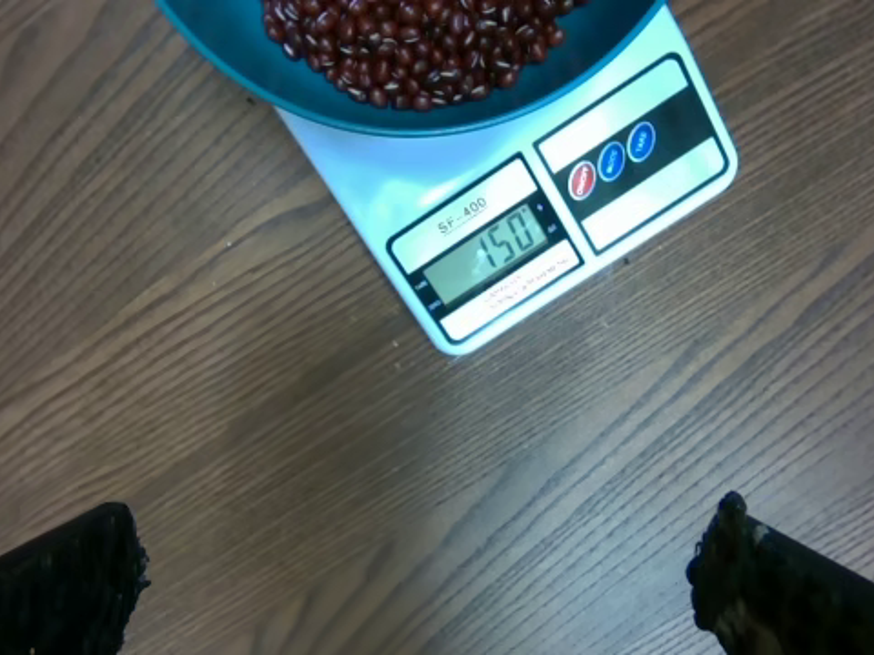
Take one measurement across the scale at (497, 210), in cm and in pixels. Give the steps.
True size ≈ 15.2 cm
Opposite edges: (364, 239), (682, 36)
Size in the image = √((682 - 364)² + (239 - 36)²) = 377 px
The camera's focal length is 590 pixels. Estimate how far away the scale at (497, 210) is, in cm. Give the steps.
Depth = focal length × true size / size in the image = 590 × 15.2 / 377 = 23.8 cm
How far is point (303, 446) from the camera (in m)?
0.286
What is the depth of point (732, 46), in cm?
25.8
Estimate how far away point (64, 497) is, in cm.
28.8
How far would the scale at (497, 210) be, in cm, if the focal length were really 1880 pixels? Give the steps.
Depth = focal length × true size / size in the image = 1880 × 15.2 / 377 = 75.8 cm
